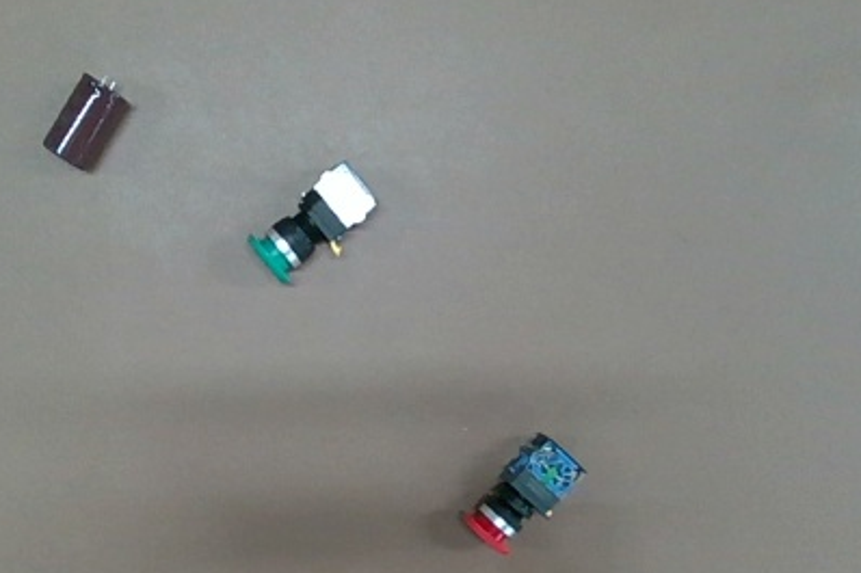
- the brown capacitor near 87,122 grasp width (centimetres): 3.2
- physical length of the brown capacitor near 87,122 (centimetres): 5.3
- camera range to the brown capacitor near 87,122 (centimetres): 50.1
